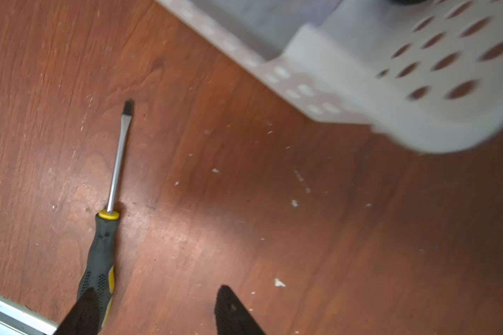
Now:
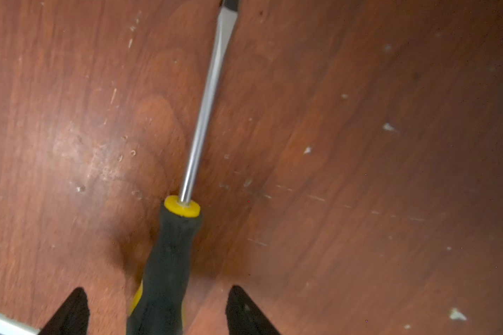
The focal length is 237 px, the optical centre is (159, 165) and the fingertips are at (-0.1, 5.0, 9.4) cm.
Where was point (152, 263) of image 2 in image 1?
[91, 248]
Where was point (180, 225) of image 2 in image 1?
[104, 223]
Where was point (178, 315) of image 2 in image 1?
[106, 280]
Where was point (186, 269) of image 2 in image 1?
[109, 250]
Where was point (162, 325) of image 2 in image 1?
[96, 286]
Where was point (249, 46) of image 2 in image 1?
[140, 130]
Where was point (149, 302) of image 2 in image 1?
[88, 271]
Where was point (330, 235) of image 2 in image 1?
[197, 232]
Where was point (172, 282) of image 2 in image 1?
[100, 258]
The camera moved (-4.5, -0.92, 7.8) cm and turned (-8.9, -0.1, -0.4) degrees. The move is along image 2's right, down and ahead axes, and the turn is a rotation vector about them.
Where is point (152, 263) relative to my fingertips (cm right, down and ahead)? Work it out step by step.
In image 1: (91, 248)
Lens distortion: small
With the camera's turn undone = (91, 248) rotated by (8.9, 0.1, 0.4) degrees = (94, 208)
Parallax in x = 94 - 152 = -58 px
Pixels from centre = 94 - 159 = -65 px
Depth = (focal length * move right - pixels from centre * move ahead) / parallax = (237 * (-4.5) - (-65) * 7.8) / (-58) = (-1066.5 - (-507)) / (-58) = -559.5 / (-58) = 9.6 cm
Right of the camera ~ -0.3 cm
Down from the camera ~ 3.8 cm
From the fingertips = (right, down, depth) - fingertips = (-0.3, 3.8, 9.6) - (-0.1, 5.0, 9.4) = (-0.2, -1.2, 0.2) cm
Between the fingers? maybe
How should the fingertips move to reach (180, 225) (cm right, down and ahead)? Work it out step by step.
In image 1: (104, 223)
Lens distortion: small
With the camera's turn undone = (104, 223) rotated by (8.9, 0.1, 0.4) degrees = (106, 185)
Parallax in x = 106 - 180 = -74 px
Pixels from centre = 106 - 159 = -53 px
Depth = (focal length * move right - pixels from centre * move ahead) / parallax = (237 * (-4.5) - (-53) * 7.8) / (-74) = (-1066.5 - (-413.4)) / (-74) = -653.1 / (-74) = 8.8 cm
Right of the camera = (x - centre x) * depth / focal length = (180 - 159) * 8.8 / 237 = 0.8 cm
Down from the camera = (y - centre y) * depth / focal length = (225 - 165) * 8.8 / 237 = 2.2 cm
From the fingertips = (right, down, depth) - fingertips = (0.8, 2.2, 8.8) - (-0.1, 5.0, 9.4) = (0.9, -2.8, -0.6) cm
Between the fingers? no
